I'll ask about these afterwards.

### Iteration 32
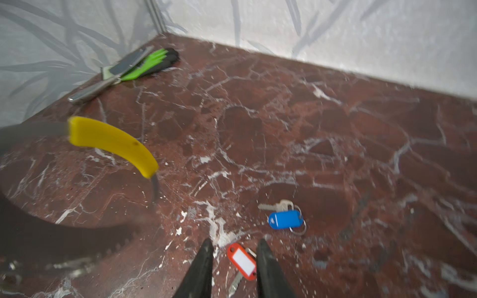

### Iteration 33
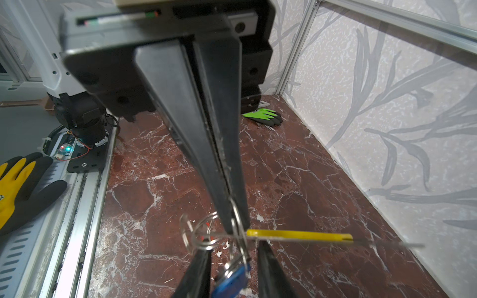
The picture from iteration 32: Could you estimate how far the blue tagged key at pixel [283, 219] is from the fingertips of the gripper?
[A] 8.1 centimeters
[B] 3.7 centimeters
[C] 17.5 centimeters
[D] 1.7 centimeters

[C] 17.5 centimeters

